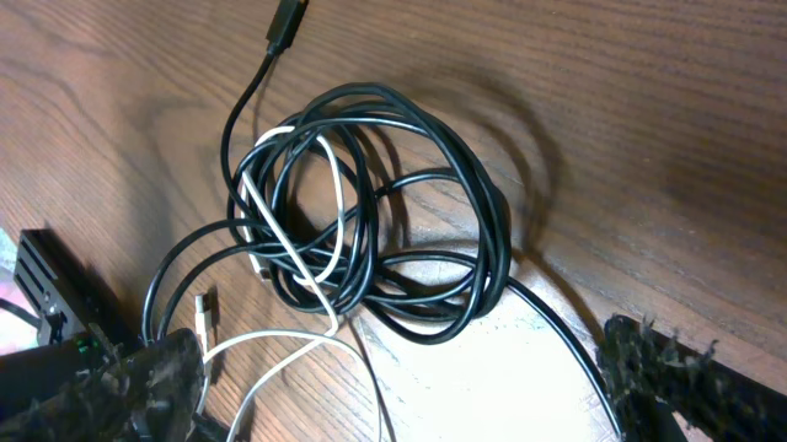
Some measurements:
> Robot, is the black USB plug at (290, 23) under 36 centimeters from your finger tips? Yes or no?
yes
